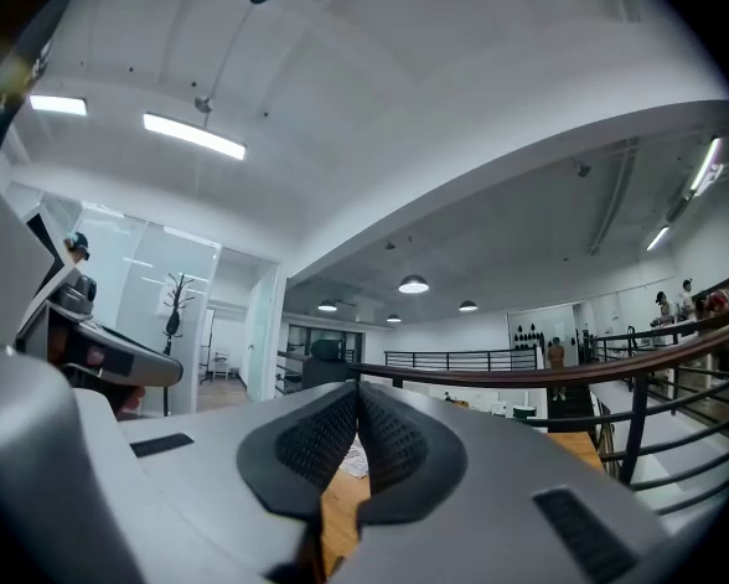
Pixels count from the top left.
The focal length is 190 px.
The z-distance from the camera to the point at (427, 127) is 1.5 meters.
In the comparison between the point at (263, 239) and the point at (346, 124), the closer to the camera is the point at (346, 124).
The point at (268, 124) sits 2.1 meters from the camera.
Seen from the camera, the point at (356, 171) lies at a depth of 2.4 meters.
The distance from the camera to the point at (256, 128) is 2.1 meters.
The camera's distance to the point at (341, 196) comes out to 2.5 meters.
